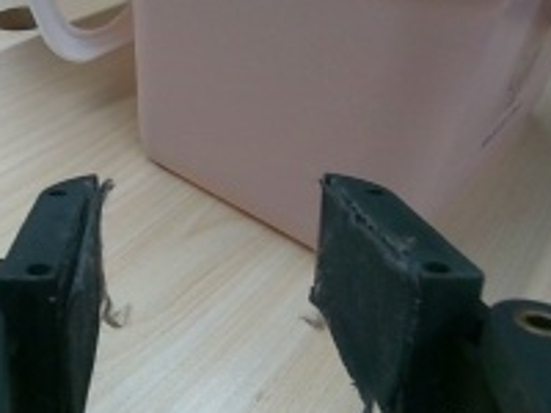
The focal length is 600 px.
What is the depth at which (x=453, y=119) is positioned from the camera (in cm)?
21.6

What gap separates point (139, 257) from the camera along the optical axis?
0.827 feet

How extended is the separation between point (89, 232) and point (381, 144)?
151 millimetres

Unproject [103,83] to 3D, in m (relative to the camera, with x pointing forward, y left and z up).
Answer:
(0.364, 0.109, 0.078)

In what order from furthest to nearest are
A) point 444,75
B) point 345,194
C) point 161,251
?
point 161,251 > point 444,75 > point 345,194

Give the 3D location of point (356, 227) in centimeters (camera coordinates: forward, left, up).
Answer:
(9.4, -1.2, -0.3)

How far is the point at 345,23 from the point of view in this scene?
20.0 centimetres

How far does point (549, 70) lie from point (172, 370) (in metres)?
0.262

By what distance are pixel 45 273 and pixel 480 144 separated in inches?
9.50

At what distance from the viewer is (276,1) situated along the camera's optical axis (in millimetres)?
210

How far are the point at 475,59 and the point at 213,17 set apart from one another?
0.095 metres

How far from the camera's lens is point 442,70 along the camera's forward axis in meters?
0.199

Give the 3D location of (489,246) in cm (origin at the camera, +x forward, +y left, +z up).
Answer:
(28.9, -9.3, -1.7)

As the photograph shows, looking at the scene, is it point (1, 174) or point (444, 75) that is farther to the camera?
point (1, 174)

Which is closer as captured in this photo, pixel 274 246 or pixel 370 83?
pixel 370 83

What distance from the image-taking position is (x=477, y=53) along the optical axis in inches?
7.91

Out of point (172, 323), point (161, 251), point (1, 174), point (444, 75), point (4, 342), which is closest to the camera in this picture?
point (4, 342)

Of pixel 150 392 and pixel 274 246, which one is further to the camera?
pixel 274 246

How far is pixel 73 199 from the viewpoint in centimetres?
9.2

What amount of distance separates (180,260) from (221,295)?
0.026 m

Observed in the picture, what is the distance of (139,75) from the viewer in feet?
0.902

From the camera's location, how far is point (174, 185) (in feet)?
0.960

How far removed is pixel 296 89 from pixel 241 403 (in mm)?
114
